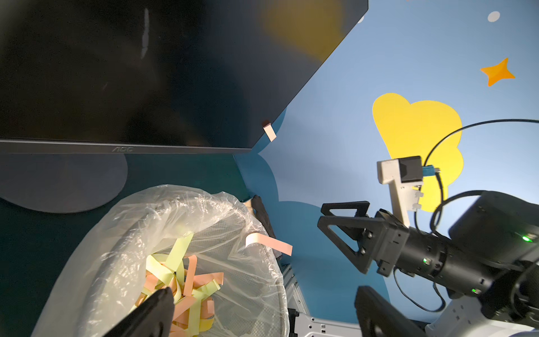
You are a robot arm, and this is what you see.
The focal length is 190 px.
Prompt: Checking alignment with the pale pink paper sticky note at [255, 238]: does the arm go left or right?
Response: left

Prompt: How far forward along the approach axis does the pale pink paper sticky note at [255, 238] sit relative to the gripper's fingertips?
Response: approx. 15 cm

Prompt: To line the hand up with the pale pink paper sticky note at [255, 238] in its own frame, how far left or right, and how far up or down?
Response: left 2 cm, then down 11 cm

